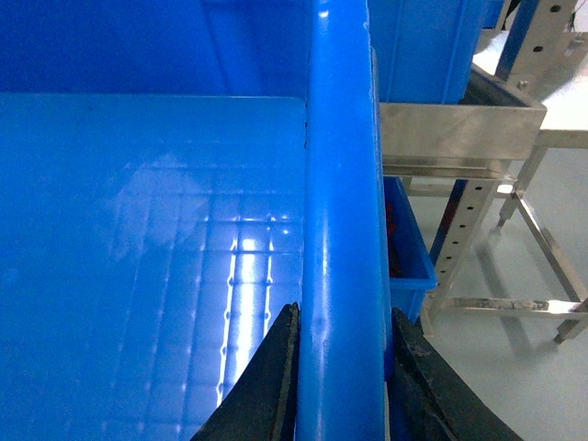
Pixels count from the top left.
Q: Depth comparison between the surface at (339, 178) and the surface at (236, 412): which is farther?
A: surface at (339, 178)
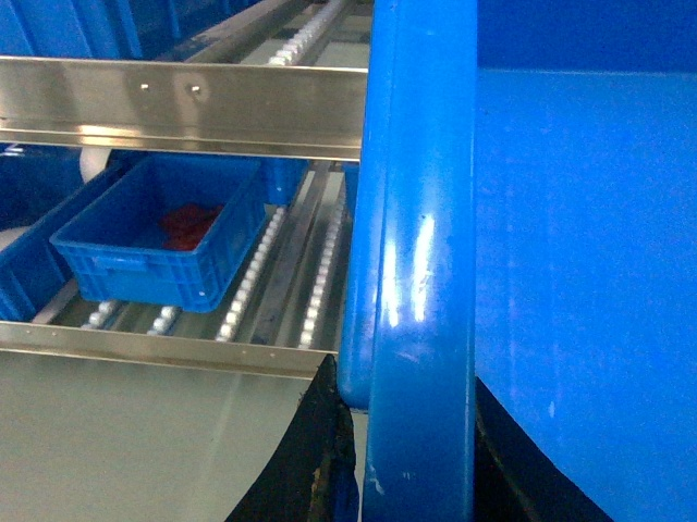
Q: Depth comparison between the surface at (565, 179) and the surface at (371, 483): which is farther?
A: surface at (565, 179)
